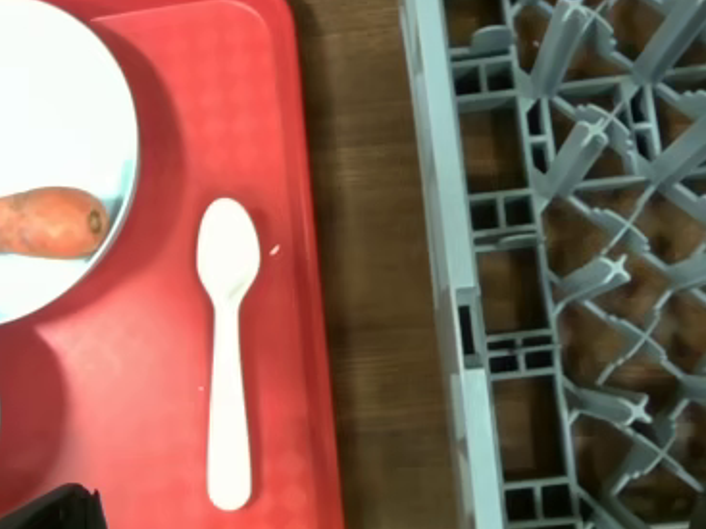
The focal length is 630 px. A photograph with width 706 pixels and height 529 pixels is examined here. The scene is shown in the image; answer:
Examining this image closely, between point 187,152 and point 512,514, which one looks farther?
point 187,152

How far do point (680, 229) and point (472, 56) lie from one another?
13.8 cm

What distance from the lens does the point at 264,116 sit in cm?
34.9

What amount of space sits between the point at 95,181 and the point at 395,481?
0.23 meters

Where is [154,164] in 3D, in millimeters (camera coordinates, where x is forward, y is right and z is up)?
(354, -109, 55)

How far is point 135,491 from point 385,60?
26.6cm

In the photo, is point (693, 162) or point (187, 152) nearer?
point (693, 162)

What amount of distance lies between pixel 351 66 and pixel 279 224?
9.6 cm

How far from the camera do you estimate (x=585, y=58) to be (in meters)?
0.32

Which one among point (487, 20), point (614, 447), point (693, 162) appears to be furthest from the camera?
point (487, 20)

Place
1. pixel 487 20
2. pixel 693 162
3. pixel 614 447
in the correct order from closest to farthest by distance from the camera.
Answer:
pixel 693 162
pixel 614 447
pixel 487 20

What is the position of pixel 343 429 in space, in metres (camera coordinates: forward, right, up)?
(0.320, -0.004, -0.085)

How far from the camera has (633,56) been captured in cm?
31.8

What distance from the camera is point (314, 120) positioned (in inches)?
13.66

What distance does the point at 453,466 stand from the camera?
1.012ft

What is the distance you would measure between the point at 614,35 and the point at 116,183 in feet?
0.91

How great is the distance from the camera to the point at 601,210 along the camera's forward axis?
0.964ft

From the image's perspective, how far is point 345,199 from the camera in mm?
338

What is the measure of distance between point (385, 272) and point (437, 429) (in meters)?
0.09

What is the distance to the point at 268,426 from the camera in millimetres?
323

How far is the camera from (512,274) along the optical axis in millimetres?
316

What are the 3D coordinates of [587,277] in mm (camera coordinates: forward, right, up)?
(250, 96, -6)
